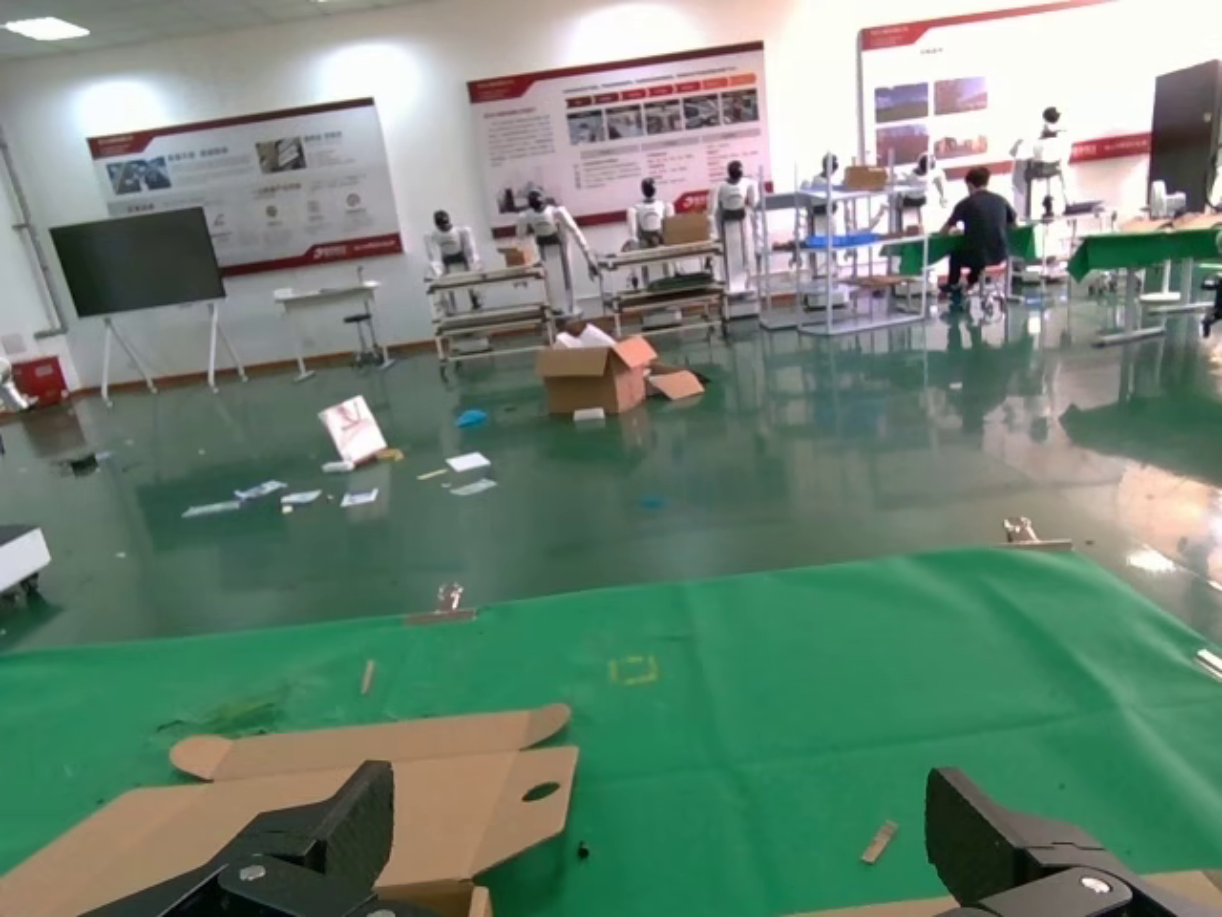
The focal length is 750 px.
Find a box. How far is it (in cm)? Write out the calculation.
Position in the image: (583, 377)
Opposite edges: (544, 384), (643, 372)
Span in pixels = √((643 - 544)² + (384 - 372)²) = 100 px
Actual span ≈ 58.8 cm
Depth = focal length × actual span / span in pixels = 750 × 58.8 / 100 = 441.0 cm
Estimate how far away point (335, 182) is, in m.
6.130
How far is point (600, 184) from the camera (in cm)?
642.6
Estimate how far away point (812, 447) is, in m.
3.768
